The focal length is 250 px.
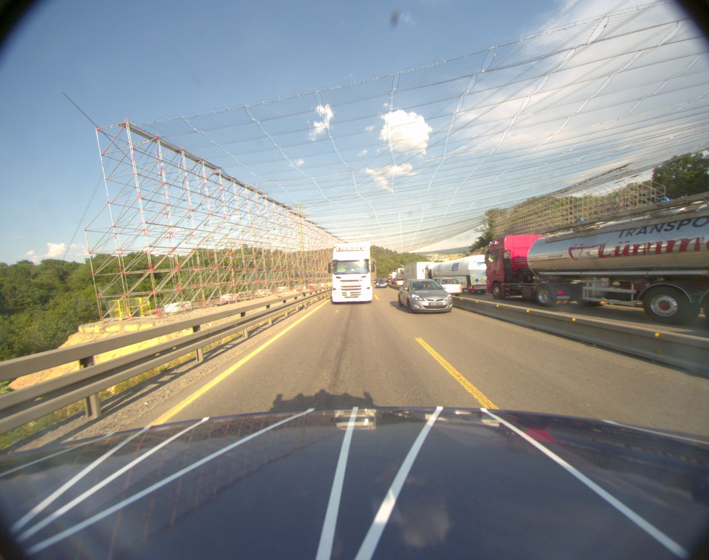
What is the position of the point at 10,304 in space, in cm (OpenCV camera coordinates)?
(-8608, 541, 6210)

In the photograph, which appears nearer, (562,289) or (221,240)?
(562,289)

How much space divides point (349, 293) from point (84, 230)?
82.2 feet

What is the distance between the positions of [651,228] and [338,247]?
47.4 ft

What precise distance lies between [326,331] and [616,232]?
1087 cm

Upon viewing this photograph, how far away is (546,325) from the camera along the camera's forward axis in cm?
638

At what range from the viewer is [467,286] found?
65.0 ft

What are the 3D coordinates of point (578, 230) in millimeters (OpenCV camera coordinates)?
(9288, -2202, 10403)

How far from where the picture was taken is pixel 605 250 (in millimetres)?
8652

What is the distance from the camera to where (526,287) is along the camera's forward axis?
13.3 m

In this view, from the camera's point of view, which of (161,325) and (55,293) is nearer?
(161,325)

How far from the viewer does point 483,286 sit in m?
19.5

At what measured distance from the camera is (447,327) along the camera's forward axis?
7889mm

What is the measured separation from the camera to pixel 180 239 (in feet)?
103

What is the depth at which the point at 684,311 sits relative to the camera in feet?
21.2

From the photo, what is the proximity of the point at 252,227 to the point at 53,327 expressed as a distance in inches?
1515

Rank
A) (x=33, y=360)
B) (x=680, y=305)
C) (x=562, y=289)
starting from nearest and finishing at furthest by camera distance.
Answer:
(x=680, y=305) < (x=562, y=289) < (x=33, y=360)

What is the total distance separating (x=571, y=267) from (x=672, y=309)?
12.2 feet

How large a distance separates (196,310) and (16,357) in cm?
3169

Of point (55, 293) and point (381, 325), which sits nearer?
point (381, 325)

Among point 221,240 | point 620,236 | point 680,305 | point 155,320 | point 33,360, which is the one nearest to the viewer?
point 680,305

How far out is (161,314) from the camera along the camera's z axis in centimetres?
2494

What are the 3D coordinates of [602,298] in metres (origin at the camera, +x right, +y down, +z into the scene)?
(9.24, 0.60, 9.35)
